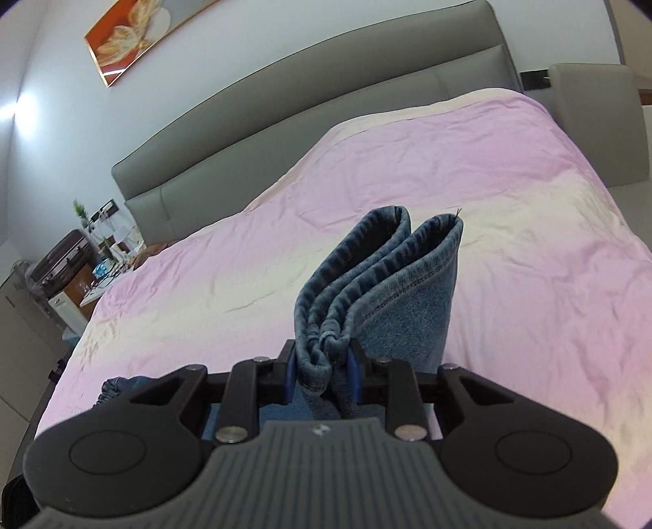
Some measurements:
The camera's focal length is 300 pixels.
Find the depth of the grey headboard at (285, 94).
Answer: Roughly 102.3 centimeters from the viewpoint.
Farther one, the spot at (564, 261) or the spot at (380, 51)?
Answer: the spot at (380, 51)
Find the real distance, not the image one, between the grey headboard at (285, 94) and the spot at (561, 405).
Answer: About 123.2 centimeters, straight-line.
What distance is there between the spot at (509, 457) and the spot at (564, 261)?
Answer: approx 47.3 centimeters
